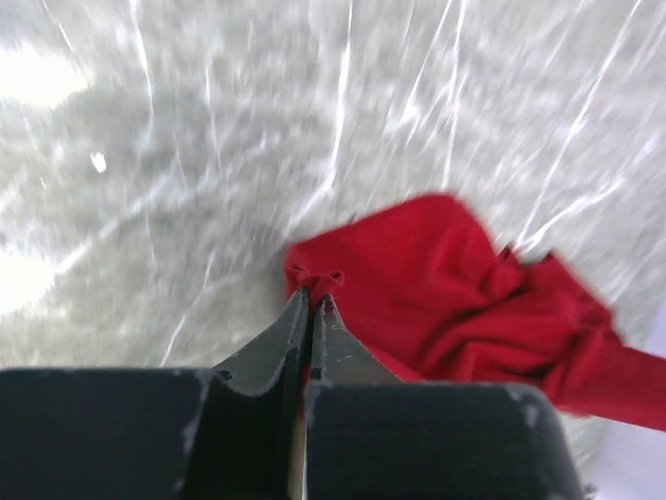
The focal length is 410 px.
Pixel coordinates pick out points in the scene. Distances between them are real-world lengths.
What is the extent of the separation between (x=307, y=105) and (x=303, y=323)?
199 mm

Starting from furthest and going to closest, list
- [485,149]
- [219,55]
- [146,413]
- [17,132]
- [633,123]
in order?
[633,123] > [485,149] > [219,55] > [17,132] > [146,413]

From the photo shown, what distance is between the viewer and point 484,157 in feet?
1.19

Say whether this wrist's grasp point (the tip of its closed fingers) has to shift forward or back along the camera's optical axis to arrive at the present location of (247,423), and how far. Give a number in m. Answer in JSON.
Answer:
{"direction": "back", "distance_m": 0.102}

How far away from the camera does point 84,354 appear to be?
25.1 centimetres

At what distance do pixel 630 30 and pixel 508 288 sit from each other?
0.29 meters

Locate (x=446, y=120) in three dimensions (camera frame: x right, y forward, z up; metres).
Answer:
(0.094, 0.330, 0.108)

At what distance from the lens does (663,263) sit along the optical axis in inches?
23.59

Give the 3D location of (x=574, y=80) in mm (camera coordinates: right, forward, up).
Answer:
(235, 390, 166)

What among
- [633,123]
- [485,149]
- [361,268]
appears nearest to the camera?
[361,268]

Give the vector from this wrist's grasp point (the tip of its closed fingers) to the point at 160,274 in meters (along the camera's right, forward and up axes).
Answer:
(-0.103, 0.110, 0.004)

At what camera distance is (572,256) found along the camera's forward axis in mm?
478

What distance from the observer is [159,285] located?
0.855 ft

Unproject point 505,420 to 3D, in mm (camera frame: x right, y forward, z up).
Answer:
(13, 31, -13)

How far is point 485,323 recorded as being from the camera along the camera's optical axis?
14.23 inches

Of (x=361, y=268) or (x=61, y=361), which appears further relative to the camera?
(x=361, y=268)

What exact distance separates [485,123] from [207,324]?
0.28m

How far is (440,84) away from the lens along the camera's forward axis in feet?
1.04

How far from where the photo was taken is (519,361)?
1.191 ft

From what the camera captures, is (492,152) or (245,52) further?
(492,152)

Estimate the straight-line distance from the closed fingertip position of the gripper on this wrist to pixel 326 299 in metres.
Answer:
0.02

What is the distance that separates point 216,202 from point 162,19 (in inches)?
4.16

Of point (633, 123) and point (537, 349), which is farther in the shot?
point (633, 123)

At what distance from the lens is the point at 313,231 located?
0.30 metres

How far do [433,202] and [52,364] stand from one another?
0.970 ft

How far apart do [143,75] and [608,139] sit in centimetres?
46.4

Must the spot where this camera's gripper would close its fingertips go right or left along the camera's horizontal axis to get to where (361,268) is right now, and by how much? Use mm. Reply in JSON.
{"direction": "right", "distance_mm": 29}
